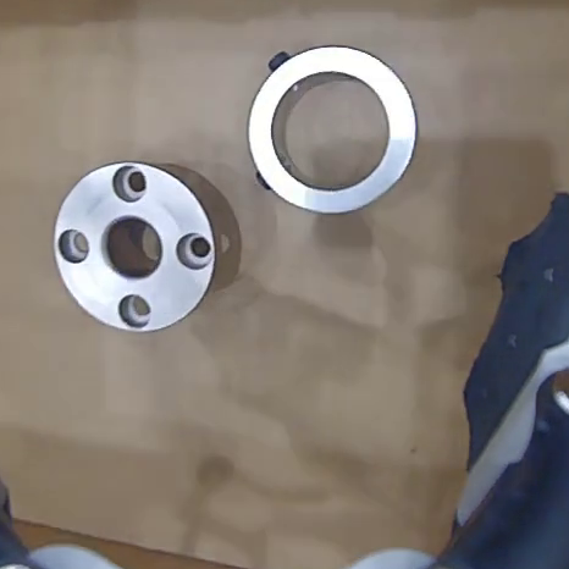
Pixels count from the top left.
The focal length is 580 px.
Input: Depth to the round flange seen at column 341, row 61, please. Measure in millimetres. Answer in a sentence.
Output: The z-distance from the camera to the round flange seen at column 341, row 61 is 169 mm.
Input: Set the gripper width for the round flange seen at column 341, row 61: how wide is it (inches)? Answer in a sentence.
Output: The width of the round flange seen at column 341, row 61 is 2.0 in.
